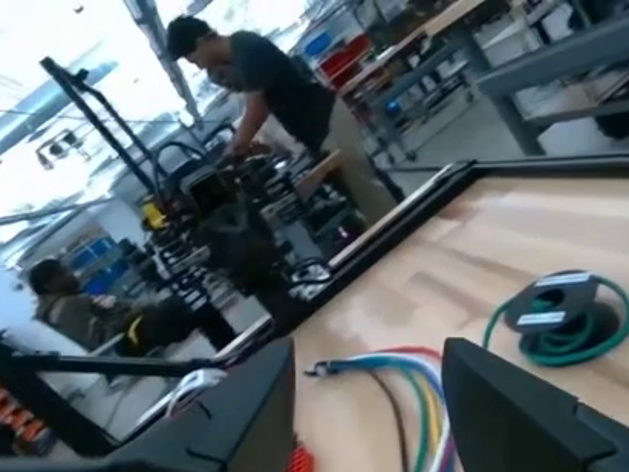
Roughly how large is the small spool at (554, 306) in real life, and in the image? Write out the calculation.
Real size ~ 6.0 cm
Endpoints: (540, 280), (580, 350)
Size in the image = sqrt((580 - 540)**2 + (350 - 280)**2) = 81 px
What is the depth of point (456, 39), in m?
2.084
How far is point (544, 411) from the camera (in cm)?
7.1
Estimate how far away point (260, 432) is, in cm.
7.1
